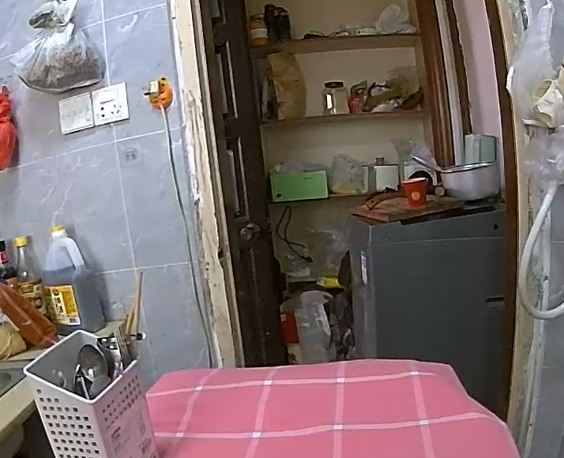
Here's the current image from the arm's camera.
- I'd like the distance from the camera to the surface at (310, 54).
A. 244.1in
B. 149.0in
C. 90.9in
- C. 90.9in
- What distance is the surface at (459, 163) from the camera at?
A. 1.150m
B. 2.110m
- B. 2.110m
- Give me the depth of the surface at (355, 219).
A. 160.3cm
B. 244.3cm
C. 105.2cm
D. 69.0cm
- A. 160.3cm
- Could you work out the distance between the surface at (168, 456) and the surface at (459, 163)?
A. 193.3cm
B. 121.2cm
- A. 193.3cm
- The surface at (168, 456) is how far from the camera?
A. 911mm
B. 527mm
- B. 527mm
